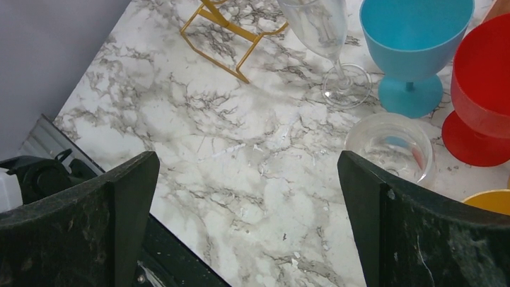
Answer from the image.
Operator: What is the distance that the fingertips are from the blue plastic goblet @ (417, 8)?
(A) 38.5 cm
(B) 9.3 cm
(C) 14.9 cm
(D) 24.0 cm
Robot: D
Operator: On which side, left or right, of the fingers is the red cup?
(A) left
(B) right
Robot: B
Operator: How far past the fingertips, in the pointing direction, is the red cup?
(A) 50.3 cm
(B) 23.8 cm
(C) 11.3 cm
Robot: C
